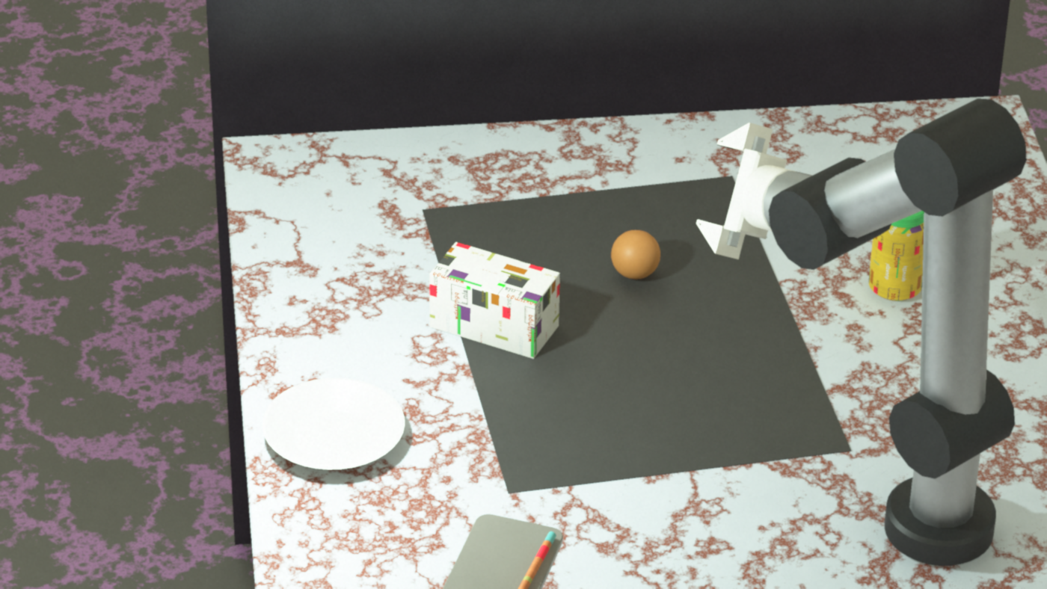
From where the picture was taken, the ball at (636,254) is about 3.80 metres away.
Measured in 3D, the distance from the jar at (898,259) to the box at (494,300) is 0.47 metres.
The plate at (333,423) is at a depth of 3.62 metres.
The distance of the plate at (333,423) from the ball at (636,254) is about 0.42 metres.
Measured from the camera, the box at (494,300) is 3.69 metres away.
